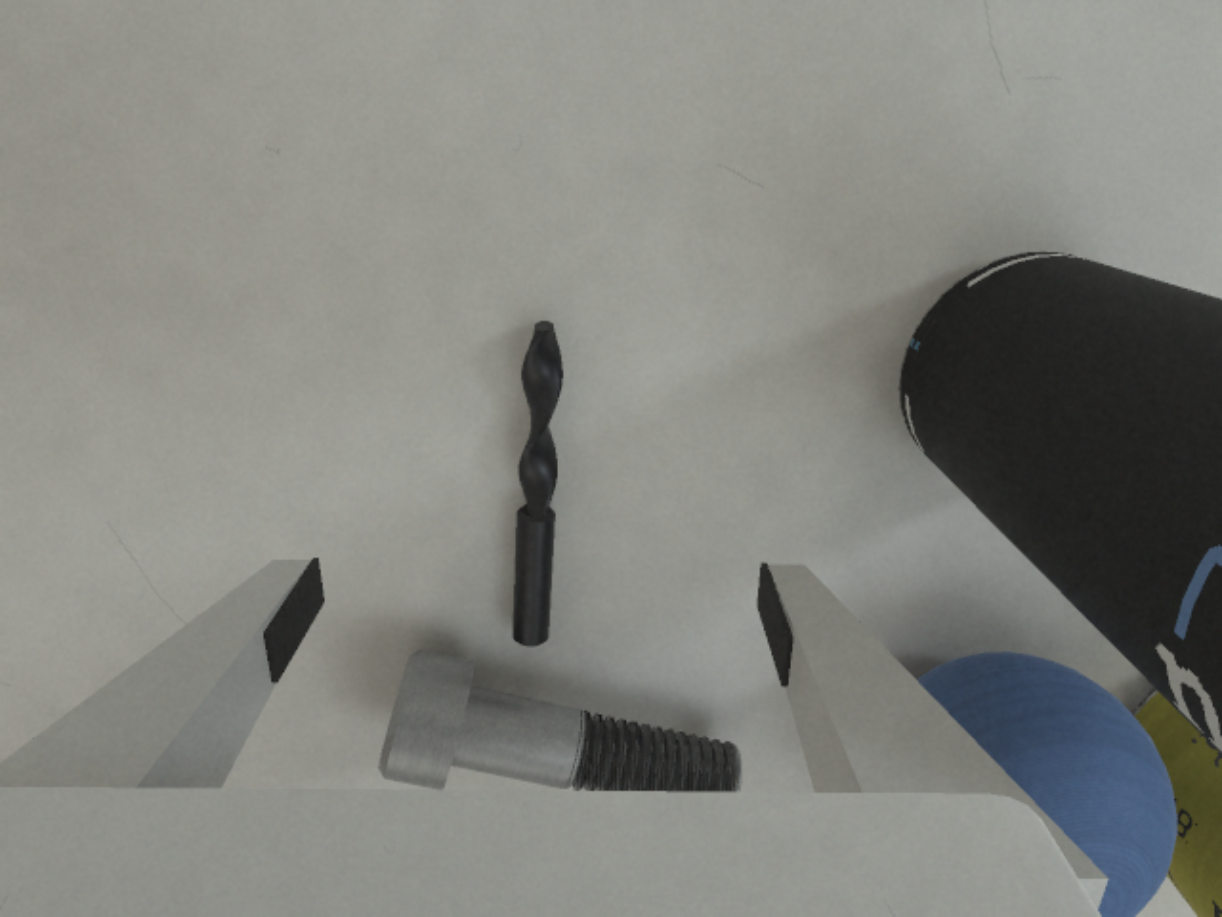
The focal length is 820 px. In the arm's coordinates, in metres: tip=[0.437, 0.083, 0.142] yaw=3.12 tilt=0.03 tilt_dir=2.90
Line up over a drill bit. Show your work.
Drill bit: pixel (537, 491)
Spot straight below the gripper: (553, 446)
Error right in the picture ≈ -0.004 m
Error up in the picture ≈ -0.010 m
Picture right, in the arm's axes = (cos(yaw), sin(yaw)) = (cos(3.12), sin(3.12)) = (-1.000, 0.022)
Picture up, in the arm's axes = (-sin(yaw), cos(yaw)) = (-0.022, -1.000)
Move = error right × picture right + error up × picture up = -0.004 × (-1.000, 0.022) + (-0.010) × (-0.022, -1.000) = (0.004, 0.010) m
Goal = tip + move = (0.437, 0.083) + (0.004, 0.010) = (0.441, 0.093) m
Length of the move = √(0.004² + 0.010²) = 0.011 m
Lined up to begin with (within 0.02 m)? 0.011 < 0.02, so yes
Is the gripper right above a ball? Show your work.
Ball: pixel (1072, 763)
Spot straight below the gripper: (553, 446)
Error right in the picture ≈ 0.106 m
Error up in the picture ≈ -0.051 m
Picture right, in the arm's axes = (cos(yaw), sin(yaw)) = (cos(3.12), sin(3.12)) = (-1.000, 0.022)
Picture up, in the arm's axes = (-sin(yaw), cos(yaw)) = (-0.022, -1.000)
Move = error right × picture right + error up × picture up = 0.106 × (-1.000, 0.022) + (-0.051) × (-0.022, -1.000) = (-0.105, 0.053) m
Goal = tip + move = (0.437, 0.083) + (-0.105, 0.053) = (0.332, 0.136) m
Length of the move = √((-0.105)² + 0.053²) = 0.118 m
Lined up (within 0.02 m)? 0.118 ≥ 0.02, so no
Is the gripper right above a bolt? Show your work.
Bolt: pixel (537, 740)
Spot straight below the gripper: (553, 446)
Error right in the picture ≈ -0.005 m
Error up in the picture ≈ -0.068 m
Picture right, in the arm's axes = (cos(yaw), sin(yaw)) = (cos(3.12), sin(3.12)) = (-1.000, 0.022)
Picture up, in the arm's axes = (-sin(yaw), cos(yaw)) = (-0.022, -1.000)
Move = error right × picture right + error up × picture up = -0.005 × (-1.000, 0.022) + (-0.068) × (-0.022, -1.000) = (0.006, 0.068) m
Goal = tip + move = (0.437, 0.083) + (0.006, 0.068) = (0.443, 0.151) m
Length of the move = √(0.006² + 0.068²) = 0.068 m
Lined up (within 0.02 m)? 0.068 ≥ 0.02, so no
